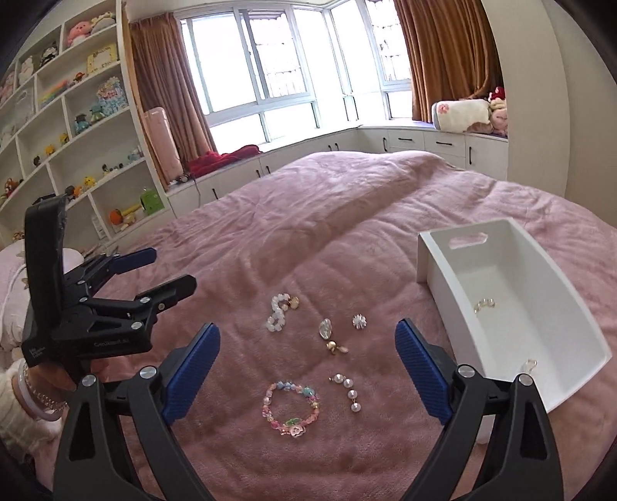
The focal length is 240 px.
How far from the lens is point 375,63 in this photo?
1889 millimetres

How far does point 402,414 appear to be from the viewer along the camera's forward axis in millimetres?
214

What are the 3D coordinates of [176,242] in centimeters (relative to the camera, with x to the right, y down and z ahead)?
(-48.9, -5.2, 77.7)

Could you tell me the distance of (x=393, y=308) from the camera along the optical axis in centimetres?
33.4

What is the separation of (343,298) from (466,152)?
1603 mm

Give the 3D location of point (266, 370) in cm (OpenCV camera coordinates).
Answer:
(-5.8, 15.6, 29.4)

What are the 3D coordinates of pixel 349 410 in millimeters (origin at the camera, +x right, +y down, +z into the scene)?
(49, 183, 235)

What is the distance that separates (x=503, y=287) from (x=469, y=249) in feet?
0.311

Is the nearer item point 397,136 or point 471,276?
point 471,276

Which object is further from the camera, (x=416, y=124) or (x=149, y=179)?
(x=416, y=124)

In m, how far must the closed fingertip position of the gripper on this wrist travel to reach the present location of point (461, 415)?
0.094

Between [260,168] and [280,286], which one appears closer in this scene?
[280,286]

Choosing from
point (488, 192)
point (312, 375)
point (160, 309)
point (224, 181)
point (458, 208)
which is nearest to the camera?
point (160, 309)

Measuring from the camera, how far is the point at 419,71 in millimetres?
1466

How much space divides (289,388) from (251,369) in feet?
0.196

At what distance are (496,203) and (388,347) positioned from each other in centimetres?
53.1

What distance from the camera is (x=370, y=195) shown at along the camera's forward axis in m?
0.577

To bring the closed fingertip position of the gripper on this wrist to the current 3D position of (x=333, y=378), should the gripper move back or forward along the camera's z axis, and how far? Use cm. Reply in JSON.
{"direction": "forward", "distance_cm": 14.2}

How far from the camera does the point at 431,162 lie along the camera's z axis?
0.710 meters

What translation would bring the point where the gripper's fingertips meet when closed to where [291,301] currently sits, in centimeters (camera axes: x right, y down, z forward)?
(-2.9, 3.8, 25.1)

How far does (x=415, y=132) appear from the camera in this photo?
1547 mm

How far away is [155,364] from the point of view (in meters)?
0.317

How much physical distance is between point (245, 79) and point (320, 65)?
3.274ft

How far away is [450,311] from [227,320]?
337 millimetres

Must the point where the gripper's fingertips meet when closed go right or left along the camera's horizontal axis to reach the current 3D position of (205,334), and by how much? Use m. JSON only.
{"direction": "left", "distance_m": 0.051}

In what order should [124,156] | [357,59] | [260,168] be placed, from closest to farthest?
1. [124,156]
2. [260,168]
3. [357,59]

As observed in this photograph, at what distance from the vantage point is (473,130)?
44.73 inches
